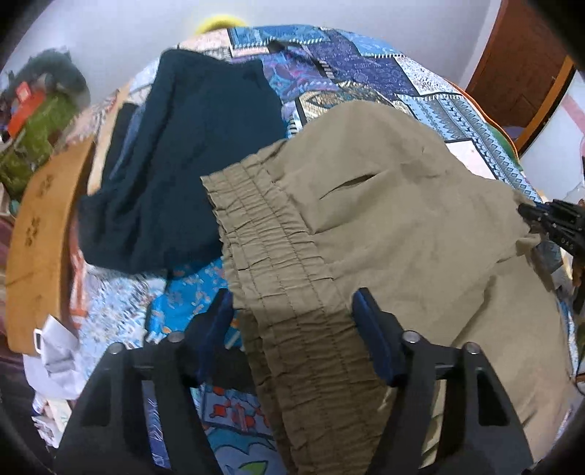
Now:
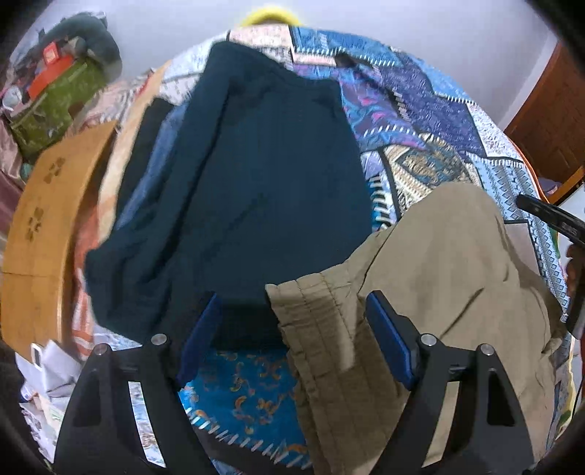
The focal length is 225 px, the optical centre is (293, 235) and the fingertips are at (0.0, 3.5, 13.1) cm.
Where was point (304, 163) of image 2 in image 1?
[234, 119]
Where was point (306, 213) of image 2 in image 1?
[237, 148]
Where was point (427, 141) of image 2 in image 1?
[344, 86]
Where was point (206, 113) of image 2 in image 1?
[159, 99]
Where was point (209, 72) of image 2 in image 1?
[159, 73]
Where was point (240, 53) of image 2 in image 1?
[181, 55]
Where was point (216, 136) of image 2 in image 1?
[168, 113]
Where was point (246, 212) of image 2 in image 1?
[193, 156]
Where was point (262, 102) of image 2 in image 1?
[201, 87]
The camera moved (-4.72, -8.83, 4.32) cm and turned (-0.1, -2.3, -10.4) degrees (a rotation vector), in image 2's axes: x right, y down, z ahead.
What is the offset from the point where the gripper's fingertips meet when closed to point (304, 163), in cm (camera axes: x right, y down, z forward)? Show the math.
Match in image 1: (234, 119)
Lens distortion: too large to triangulate
Depth ≈ 20.5 cm
Right of the camera ≈ 1.0 cm
Down from the camera ≈ -6.8 cm
From the fingertips = (right, down, depth) - fingertips = (1.0, -6.8, 20.5) - (0.0, 3.5, 13.1) = (1.0, -10.3, 7.4) cm
Would closing now pinch that exact spot? no
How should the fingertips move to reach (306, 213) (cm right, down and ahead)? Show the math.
Match in image 1: (237, 148)
Lens distortion: too large to triangulate
Depth ≈ 19.1 cm
Right of the camera = (x - centre x) · depth / focal length = (306 - 293) · 19.1 / 225 = 1.1 cm
Down from the camera = (y - centre y) · depth / focal length = (213 - 235) · 19.1 / 225 = -1.9 cm
From the fingertips = (right, down, depth) - fingertips = (1.1, -1.9, 19.1) - (0.0, 3.5, 13.1) = (1.1, -5.4, 6.0) cm
Would closing now pinch that exact spot? no
